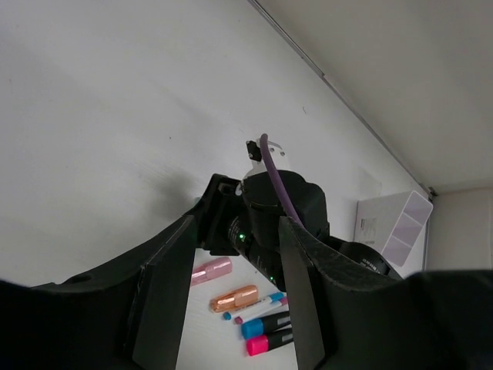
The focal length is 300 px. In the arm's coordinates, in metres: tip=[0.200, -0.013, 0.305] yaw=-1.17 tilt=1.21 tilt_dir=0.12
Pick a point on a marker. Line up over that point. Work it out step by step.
Marker: at (264, 343)
Spot straight below the gripper: (108, 245)
Offset right in the picture ≈ 0.250 m
Offset up in the picture ≈ -0.154 m
Picture right, in the arm's axes = (cos(yaw), sin(yaw)) = (cos(-1.17), sin(-1.17)) = (0.390, -0.921)
Picture up, in the arm's axes = (-sin(yaw), cos(yaw)) = (0.921, 0.390)
Move = offset right · picture right + offset up · picture up = 0.250 · (0.390, -0.921) + (-0.154) · (0.921, 0.390) = (-0.044, -0.290) m
Goal = tip + move = (0.200, -0.013) + (-0.044, -0.290) = (0.156, -0.303) m
Length of the move = √((-0.044)² + (-0.290)²) = 0.293 m
Lined up before the move (within 0.02 m)? 0.293 ≥ 0.02, so no
